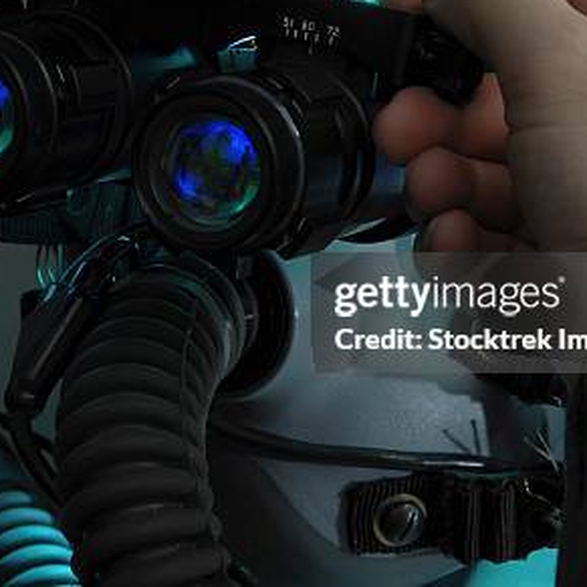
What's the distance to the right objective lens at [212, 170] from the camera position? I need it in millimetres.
553 millimetres, roughly.
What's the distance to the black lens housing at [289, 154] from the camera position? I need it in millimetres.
534 millimetres, roughly.
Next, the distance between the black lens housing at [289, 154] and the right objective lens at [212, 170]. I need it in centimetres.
It comes to 2.6 centimetres.
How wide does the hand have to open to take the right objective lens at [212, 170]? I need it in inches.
Somewhere near 1.0 inches.
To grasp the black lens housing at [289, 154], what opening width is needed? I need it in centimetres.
4.3 centimetres
